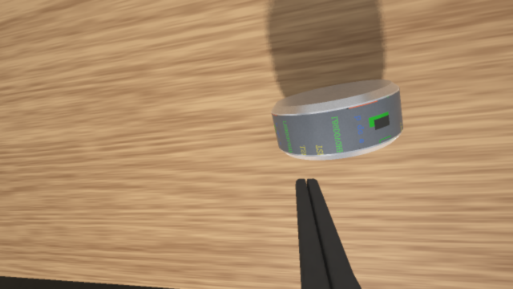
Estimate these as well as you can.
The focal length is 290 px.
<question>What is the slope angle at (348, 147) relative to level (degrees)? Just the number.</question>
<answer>9</answer>
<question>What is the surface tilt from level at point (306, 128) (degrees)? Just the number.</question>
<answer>21</answer>
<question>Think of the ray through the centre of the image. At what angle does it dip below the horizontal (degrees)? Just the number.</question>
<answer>67</answer>
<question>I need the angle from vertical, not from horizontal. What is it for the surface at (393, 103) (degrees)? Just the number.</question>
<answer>32</answer>
